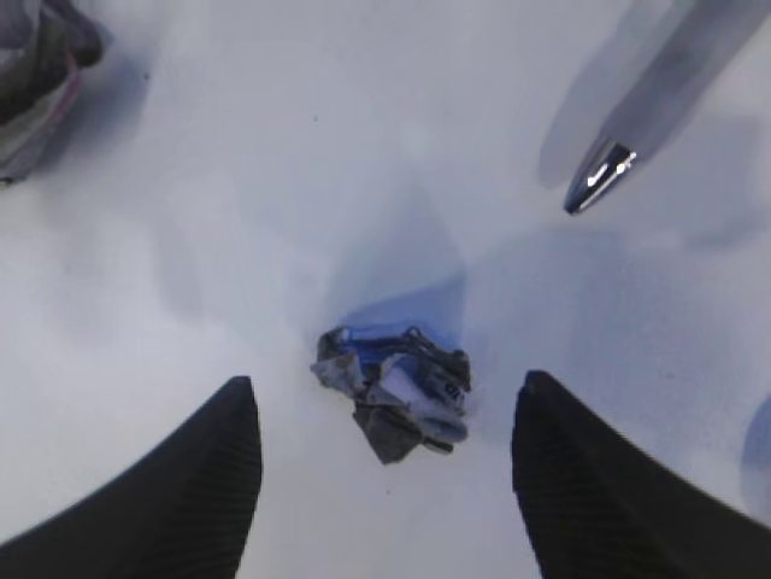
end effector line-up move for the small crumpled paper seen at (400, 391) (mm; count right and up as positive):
(+4, +0)
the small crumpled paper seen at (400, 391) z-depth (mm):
121
